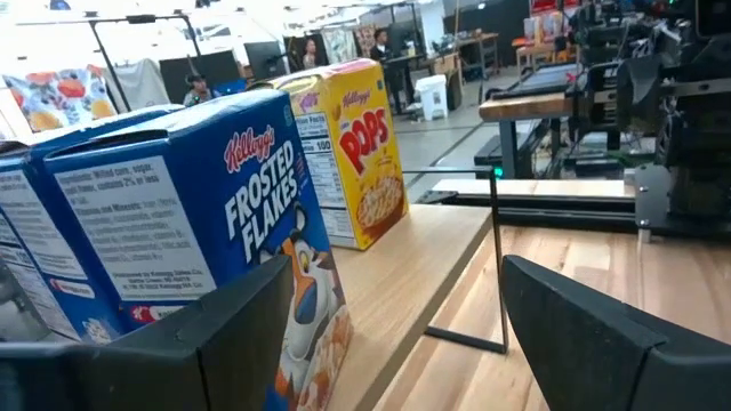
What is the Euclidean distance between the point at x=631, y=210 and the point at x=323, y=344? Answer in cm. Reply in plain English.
Looks like 51.7 centimeters.
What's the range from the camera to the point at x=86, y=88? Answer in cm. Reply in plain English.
That's 367.5 centimeters.
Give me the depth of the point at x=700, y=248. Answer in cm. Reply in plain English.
The camera is 41.4 centimeters from the point at x=700, y=248.
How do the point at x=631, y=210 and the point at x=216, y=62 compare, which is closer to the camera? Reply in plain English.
The point at x=631, y=210, it seems.
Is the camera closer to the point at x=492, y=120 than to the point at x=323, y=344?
no
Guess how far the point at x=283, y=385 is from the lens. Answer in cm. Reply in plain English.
About 13.8 centimeters from the camera.
